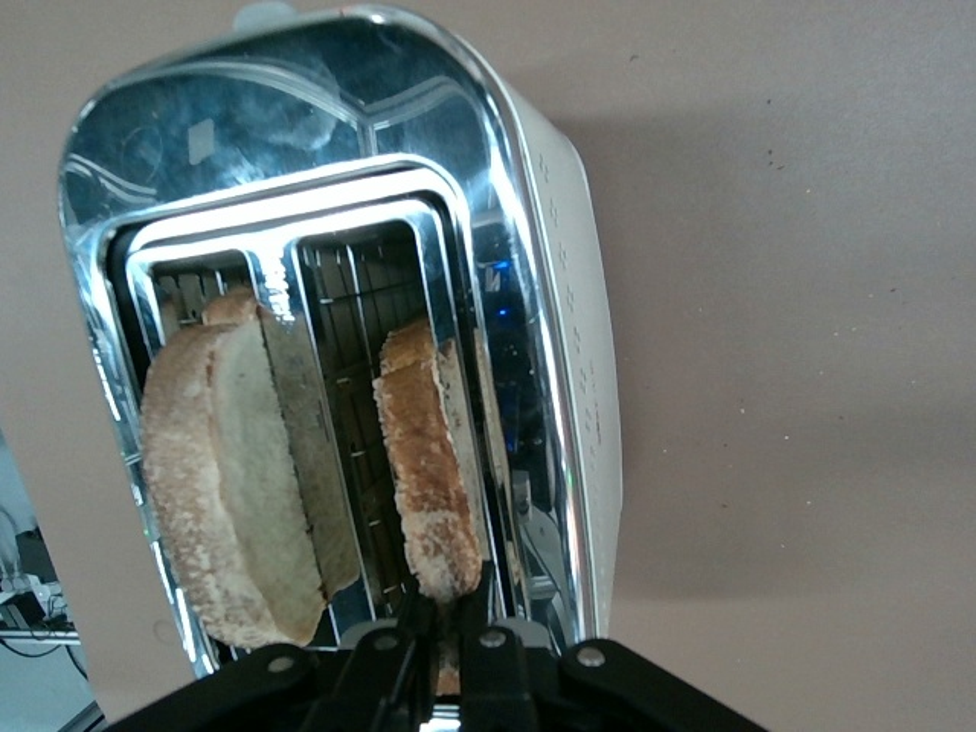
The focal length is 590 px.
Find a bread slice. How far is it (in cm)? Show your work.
Pixel: (218, 468)
Edge pixels: (155, 507), (294, 474)
Size in pixels = sqrt((294 - 155)^2 + (507 - 474)^2) = 143 px
Actual size ≈ 3.7 cm
Depth = focal length * actual size / size in pixels = 590 * 3.7 / 143 = 15.3 cm
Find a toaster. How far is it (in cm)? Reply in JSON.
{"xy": [337, 163], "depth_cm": 15.1}
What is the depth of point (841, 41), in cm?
27.1
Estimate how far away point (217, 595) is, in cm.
14.7
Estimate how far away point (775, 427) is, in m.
0.32
